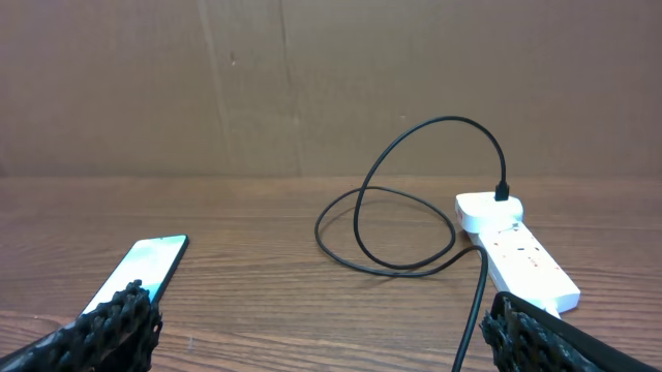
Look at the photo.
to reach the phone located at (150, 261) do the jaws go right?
nope

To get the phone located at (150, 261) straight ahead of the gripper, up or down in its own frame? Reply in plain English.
For pointing at the phone located at (150, 261), the required vertical shift in the gripper's own frame is down.

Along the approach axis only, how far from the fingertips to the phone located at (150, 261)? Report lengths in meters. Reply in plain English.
Along the tool axis, the phone located at (150, 261) sits beyond the tool tip by 0.271 m.

